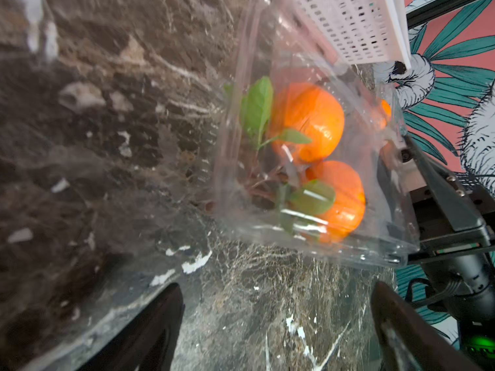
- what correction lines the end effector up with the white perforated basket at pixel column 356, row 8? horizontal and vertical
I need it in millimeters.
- right by 85 mm, up by 124 mm
